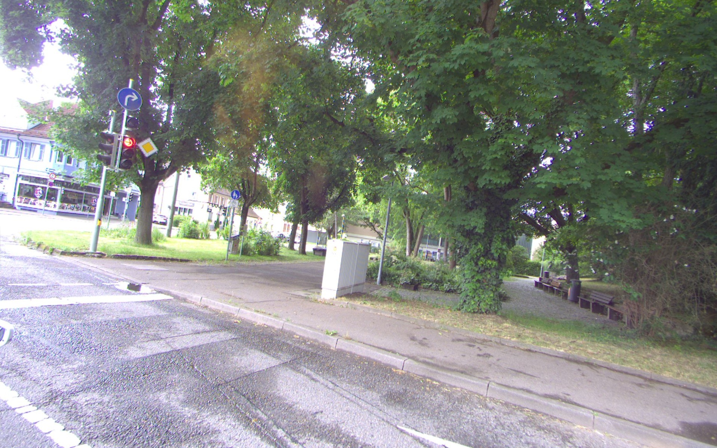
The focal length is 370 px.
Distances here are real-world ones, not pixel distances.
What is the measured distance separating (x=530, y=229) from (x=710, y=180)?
23.0 metres

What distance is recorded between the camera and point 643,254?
22.4 ft

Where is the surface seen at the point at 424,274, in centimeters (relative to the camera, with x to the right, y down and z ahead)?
(277, 170, 1599)

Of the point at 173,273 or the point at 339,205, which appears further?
the point at 339,205

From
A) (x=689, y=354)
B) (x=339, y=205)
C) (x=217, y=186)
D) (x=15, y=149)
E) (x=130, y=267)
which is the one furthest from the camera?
(x=15, y=149)

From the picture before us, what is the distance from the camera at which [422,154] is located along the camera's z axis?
25.7 ft

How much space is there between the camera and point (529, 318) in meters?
9.67

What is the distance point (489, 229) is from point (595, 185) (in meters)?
2.30

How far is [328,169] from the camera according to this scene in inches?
861

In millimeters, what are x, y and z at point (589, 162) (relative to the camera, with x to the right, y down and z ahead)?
(3823, -1145, 6134)

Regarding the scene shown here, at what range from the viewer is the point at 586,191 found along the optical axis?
246 inches

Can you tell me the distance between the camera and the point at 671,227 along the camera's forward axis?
23.0 feet

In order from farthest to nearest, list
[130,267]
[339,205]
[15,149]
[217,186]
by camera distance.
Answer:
1. [15,149]
2. [217,186]
3. [339,205]
4. [130,267]

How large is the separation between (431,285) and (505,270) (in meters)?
7.19

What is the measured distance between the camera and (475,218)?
7.79 metres

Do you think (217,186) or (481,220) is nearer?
(481,220)

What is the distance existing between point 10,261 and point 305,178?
65.6ft

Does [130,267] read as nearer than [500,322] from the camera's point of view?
No

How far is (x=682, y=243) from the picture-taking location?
740 centimetres

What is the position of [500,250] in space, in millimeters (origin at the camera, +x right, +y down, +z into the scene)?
(2928, 328, 7667)

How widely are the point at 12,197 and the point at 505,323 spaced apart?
158 ft

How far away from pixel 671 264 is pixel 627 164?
242 centimetres

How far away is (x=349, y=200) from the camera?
28680 mm
